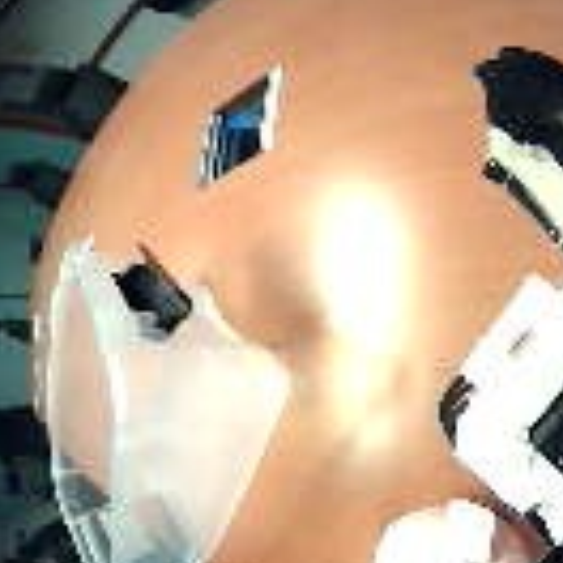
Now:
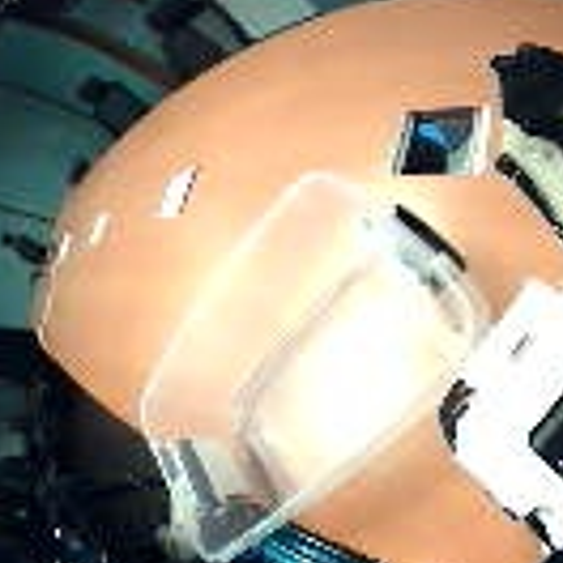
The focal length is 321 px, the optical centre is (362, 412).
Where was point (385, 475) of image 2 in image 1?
[251, 527]
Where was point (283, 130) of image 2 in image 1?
[136, 174]
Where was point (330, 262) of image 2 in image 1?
hidden
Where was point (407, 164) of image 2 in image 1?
[223, 160]
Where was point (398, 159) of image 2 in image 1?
[207, 169]
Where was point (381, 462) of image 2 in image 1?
[245, 514]
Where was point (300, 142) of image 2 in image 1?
[145, 184]
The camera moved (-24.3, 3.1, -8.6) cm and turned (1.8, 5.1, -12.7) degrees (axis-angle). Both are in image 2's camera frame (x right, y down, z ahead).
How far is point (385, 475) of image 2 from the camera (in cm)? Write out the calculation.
In image 1: (251, 527)
Lens distortion: too large to triangulate
Depth by eye ≈ 46.1 cm
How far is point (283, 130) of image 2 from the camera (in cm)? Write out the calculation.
In image 1: (136, 174)
Lens distortion: too large to triangulate
Depth by eye ≈ 58.4 cm
